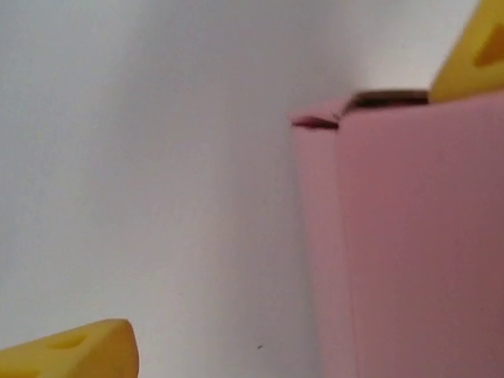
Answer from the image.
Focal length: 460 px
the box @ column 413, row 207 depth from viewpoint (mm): 67
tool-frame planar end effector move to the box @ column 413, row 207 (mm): 13 right, 39 up
